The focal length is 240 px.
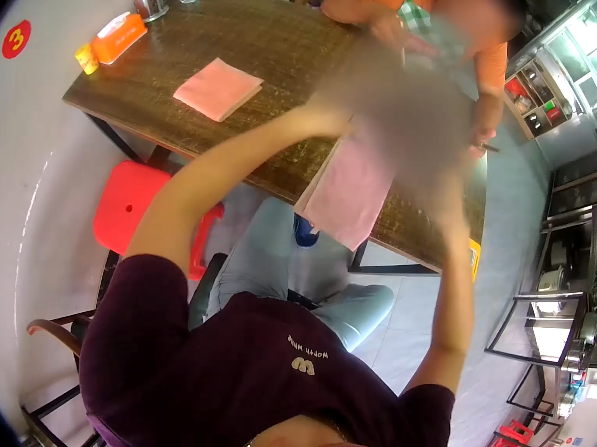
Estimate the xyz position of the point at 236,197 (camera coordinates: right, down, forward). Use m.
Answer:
(-0.302, -0.127, 1.134)

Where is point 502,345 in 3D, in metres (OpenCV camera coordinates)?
(1.482, 0.924, 1.101)

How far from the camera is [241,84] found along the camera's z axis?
0.393 m

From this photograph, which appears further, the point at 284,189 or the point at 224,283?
the point at 224,283

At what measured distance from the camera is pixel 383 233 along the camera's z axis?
16.29 inches

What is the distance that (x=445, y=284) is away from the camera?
294 millimetres

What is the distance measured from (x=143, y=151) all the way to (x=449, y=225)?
108.1cm

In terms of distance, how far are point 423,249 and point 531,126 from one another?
310.8 centimetres

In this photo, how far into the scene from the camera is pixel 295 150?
411 millimetres

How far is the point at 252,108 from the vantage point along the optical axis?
16.44 inches

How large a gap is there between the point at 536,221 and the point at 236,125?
10.550 feet

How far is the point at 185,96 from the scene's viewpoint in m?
0.384

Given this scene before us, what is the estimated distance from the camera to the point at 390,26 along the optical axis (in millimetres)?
332

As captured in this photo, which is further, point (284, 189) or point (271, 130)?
point (284, 189)

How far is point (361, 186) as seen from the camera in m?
0.420

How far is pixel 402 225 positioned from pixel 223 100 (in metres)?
0.410

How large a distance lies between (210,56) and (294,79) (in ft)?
0.689

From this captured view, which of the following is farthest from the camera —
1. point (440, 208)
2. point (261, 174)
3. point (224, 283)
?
point (224, 283)

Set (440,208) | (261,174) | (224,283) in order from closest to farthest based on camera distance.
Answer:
(440,208), (261,174), (224,283)

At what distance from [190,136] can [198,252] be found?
0.762 metres

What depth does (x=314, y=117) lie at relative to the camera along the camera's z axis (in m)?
0.304

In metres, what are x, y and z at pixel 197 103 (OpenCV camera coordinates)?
(-0.194, -0.225, 0.383)
